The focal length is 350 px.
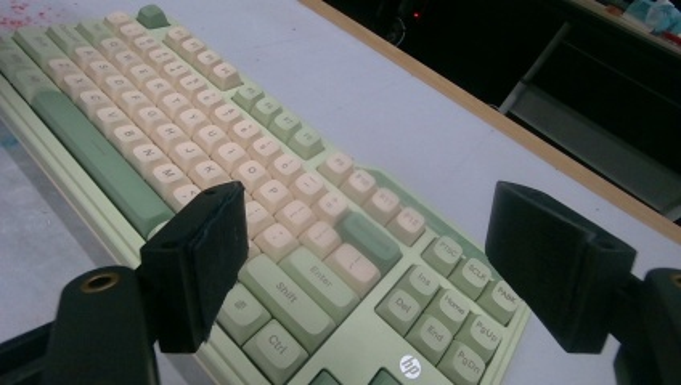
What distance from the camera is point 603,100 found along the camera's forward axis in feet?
4.376

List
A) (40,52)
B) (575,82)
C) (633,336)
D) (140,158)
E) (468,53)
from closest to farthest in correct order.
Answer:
(633,336)
(140,158)
(40,52)
(575,82)
(468,53)

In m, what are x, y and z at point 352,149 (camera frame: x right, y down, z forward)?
(0.011, -0.036, 0.299)

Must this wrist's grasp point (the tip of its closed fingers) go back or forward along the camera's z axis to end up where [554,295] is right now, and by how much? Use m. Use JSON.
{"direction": "back", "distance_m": 0.037}

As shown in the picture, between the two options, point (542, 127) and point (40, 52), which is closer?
point (40, 52)

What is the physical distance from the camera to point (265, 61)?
14.07 inches

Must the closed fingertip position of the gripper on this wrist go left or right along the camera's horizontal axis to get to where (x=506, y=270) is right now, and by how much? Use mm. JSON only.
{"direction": "right", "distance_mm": 35}

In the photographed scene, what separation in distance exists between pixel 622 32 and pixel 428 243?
4.766 feet

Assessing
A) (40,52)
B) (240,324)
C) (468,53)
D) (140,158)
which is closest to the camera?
(240,324)

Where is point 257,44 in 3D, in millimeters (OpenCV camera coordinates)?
(-89, -160, 376)

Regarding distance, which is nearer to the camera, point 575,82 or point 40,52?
point 40,52

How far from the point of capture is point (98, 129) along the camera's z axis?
0.202 metres

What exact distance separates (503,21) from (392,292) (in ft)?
5.383

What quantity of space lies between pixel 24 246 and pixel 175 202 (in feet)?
0.241

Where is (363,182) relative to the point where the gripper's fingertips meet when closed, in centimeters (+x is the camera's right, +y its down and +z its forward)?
(0.6, -1.3, 10.2)

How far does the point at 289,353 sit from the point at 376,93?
0.977 ft

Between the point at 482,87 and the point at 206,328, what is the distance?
1761 mm

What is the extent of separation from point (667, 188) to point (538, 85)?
0.610 meters

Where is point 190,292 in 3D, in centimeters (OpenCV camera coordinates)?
(-2.9, 1.9, 6.7)

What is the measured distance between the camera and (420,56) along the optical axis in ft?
5.920

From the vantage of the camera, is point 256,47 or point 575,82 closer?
point 256,47

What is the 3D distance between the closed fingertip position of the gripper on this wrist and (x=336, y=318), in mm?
73

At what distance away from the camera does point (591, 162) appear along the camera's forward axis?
4.719 ft

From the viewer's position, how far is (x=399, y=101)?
1.251 ft

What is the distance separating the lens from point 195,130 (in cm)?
21.8

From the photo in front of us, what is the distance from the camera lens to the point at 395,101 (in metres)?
0.379

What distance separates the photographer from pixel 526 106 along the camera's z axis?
4.972 feet
